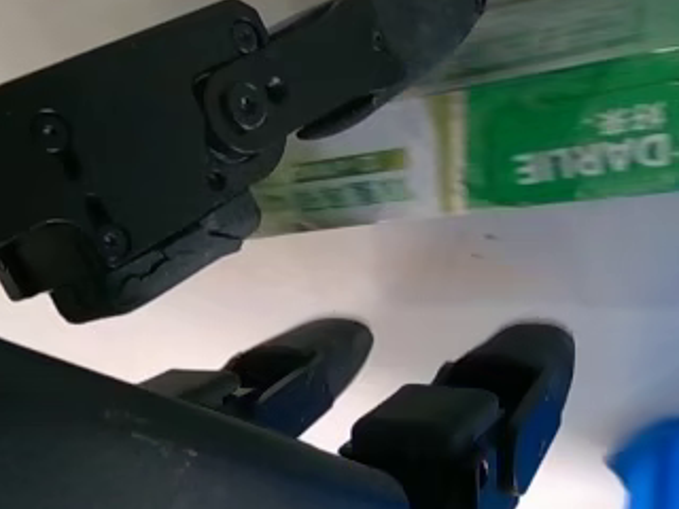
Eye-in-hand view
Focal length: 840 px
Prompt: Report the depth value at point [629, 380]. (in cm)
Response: around 25.6 cm

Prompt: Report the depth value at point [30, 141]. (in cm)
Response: around 7.9 cm

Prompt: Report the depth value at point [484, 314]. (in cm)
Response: around 24.5 cm

